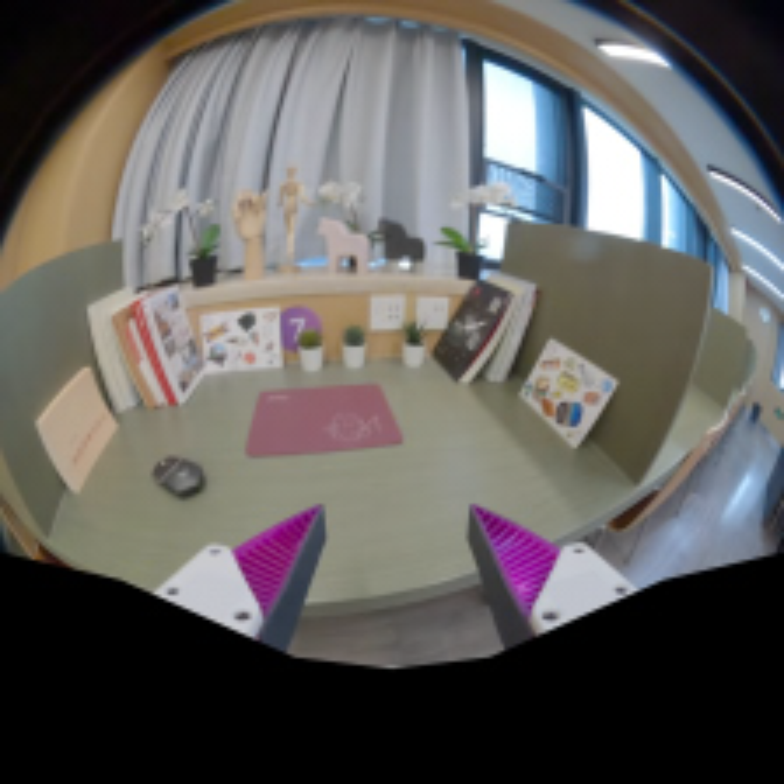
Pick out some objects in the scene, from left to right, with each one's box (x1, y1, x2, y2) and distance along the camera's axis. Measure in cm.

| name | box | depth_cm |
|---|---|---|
| book | [133, 287, 206, 406] | 48.8 |
| white orchid plant | [140, 189, 220, 259] | 63.2 |
| black computer mouse | [154, 455, 206, 497] | 34.7 |
| book | [200, 308, 284, 374] | 68.6 |
| wooden mannequin figure | [231, 192, 266, 280] | 60.2 |
| dark pink mouse pad | [245, 385, 402, 455] | 55.4 |
| wooden mannequin figure | [280, 168, 312, 266] | 69.9 |
| small potted plant | [298, 329, 322, 371] | 70.8 |
| pink horse figurine | [318, 217, 371, 273] | 73.1 |
| white orchid plant | [318, 182, 382, 242] | 72.0 |
| small potted plant | [343, 326, 364, 368] | 72.0 |
| small potted plant | [402, 322, 424, 368] | 75.7 |
| book | [434, 280, 514, 382] | 71.0 |
| white orchid plant | [434, 182, 514, 256] | 62.0 |
| book | [483, 273, 539, 382] | 71.3 |
| book | [518, 340, 620, 448] | 55.9 |

